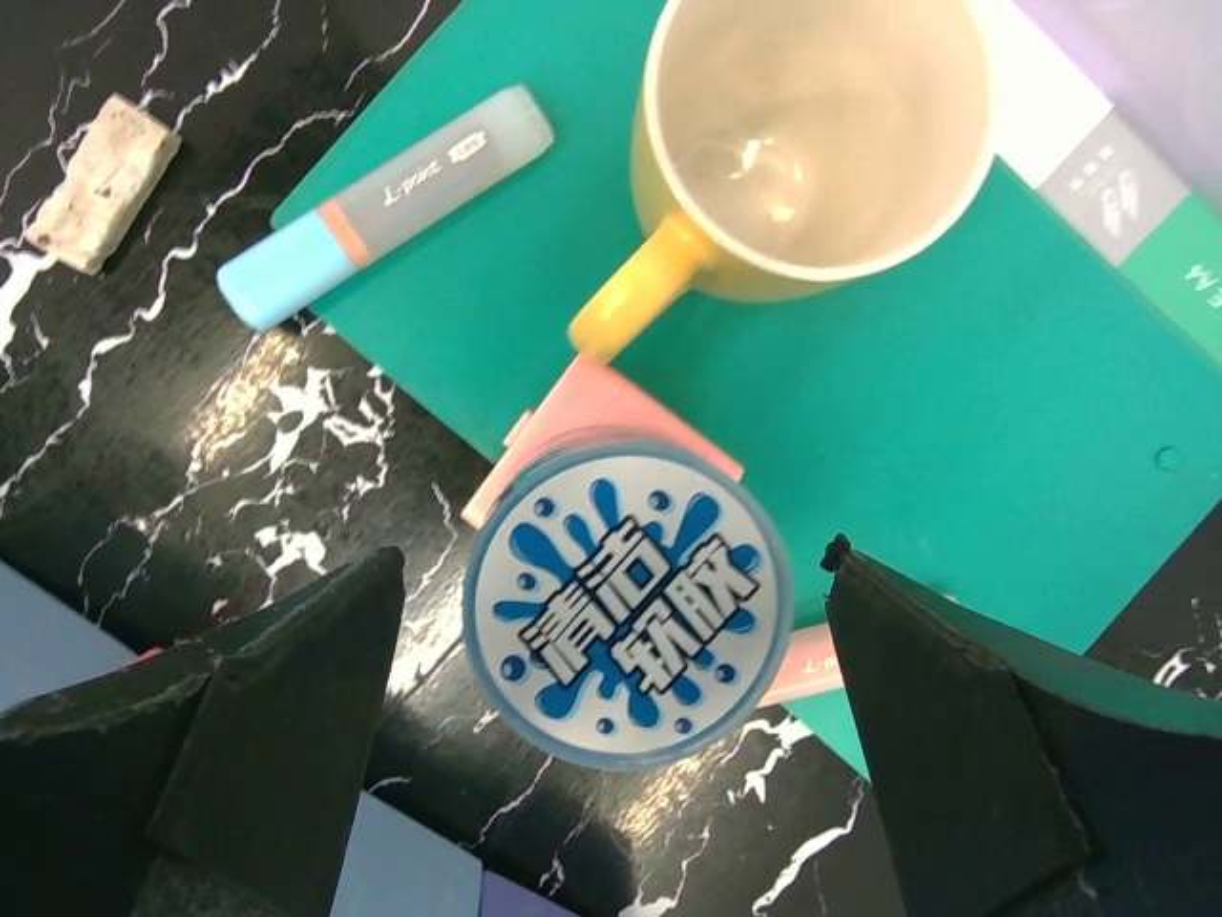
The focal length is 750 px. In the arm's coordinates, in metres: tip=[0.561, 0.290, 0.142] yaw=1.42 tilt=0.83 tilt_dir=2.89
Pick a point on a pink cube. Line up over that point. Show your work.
Pink cube: pixel (575, 409)
Where the gripper would land: (609, 564)
Gap right in the picture ≈ -0.003 m
Gap up in the picture ≈ 0.032 m
Picture right, in the arm's axes = (cos(yaw), sin(yaw)) = (cos(1.42), sin(1.42)) = (0.150, 0.989)
Picture up, in the arm's axes = (-sin(yaw), cos(yaw)) = (-0.989, 0.150)
Move = gap right · picture right + gap up · picture up = -0.003 · (0.150, 0.989) + 0.032 · (-0.989, 0.150) = (-0.032, 0.002) m
Goal = tip + move = (0.561, 0.290) + (-0.032, 0.002) = (0.529, 0.292) m
Distance to move = √((-0.032)² + 0.002²) = 0.032 m
Lined up already (within 0.02 m)? 0.032 ≥ 0.02, so no
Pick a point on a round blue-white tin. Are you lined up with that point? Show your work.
Round blue-white tin: pixel (629, 598)
Where the gripper would land: (609, 564)
Gap right in the picture ≈ 0.003 m
Gap up in the picture ≈ -0.006 m
Picture right, in the arm's axes = (cos(yaw), sin(yaw)) = (cos(1.42), sin(1.42)) = (0.150, 0.989)
Picture up, in the arm's axes = (-sin(yaw), cos(yaw)) = (-0.989, 0.150)
Move = gap right · picture right + gap up · picture up = 0.003 · (0.150, 0.989) + (-0.006) · (-0.989, 0.150) = (0.006, 0.002) m
Goal = tip + move = (0.561, 0.290) + (0.006, 0.002) = (0.567, 0.292) m
Distance to move = √(0.006² + 0.002²) = 0.006 m
Lined up (within 0.02 m)? 0.006 < 0.02, so yes
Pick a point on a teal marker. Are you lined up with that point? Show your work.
Teal marker: pixel (384, 176)
Where the gripper would land: (609, 564)
Gap right in the picture ≈ -0.062 m
Gap up in the picture ≈ 0.108 m
Picture right, in the arm's axes = (cos(yaw), sin(yaw)) = (cos(1.42), sin(1.42)) = (0.150, 0.989)
Picture up, in the arm's axes = (-sin(yaw), cos(yaw)) = (-0.989, 0.150)
Move = gap right · picture right + gap up · picture up = -0.062 · (0.150, 0.989) + 0.108 · (-0.989, 0.150) = (-0.116, -0.045) m
Goal = tip + move = (0.561, 0.290) + (-0.116, -0.045) = (0.445, 0.245) m
Distance to move = √((-0.116)² + (-0.045)²) = 0.124 m
Lined up (within 0.02 m)? 0.124 ≥ 0.02, so no
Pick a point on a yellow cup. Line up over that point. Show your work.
Yellow cup: pixel (821, 134)
Where the gripper would land: (609, 564)
Gap right in the picture ≈ 0.076 m
Gap up in the picture ≈ 0.119 m
Picture right, in the arm's axes = (cos(yaw), sin(yaw)) = (cos(1.42), sin(1.42)) = (0.150, 0.989)
Picture up, in the arm's axes = (-sin(yaw), cos(yaw)) = (-0.989, 0.150)
Move = gap right · picture right + gap up · picture up = 0.076 · (0.150, 0.989) + 0.119 · (-0.989, 0.150) = (-0.106, 0.093) m
Goal = tip + move = (0.561, 0.290) + (-0.106, 0.093) = (0.455, 0.383) m
Distance to move = √((-0.106)² + 0.093²) = 0.141 m
Lined up already (within 0.02 m)? 0.141 ≥ 0.02, so no
